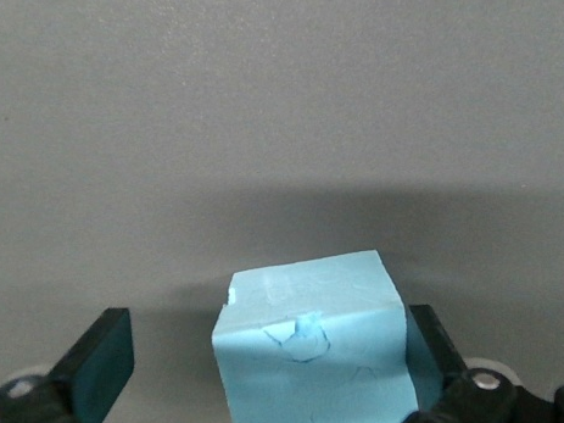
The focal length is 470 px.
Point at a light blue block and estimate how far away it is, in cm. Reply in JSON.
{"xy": [310, 333], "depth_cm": 14.5}
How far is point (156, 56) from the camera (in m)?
0.190
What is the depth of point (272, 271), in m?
0.194
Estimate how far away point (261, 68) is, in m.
0.190
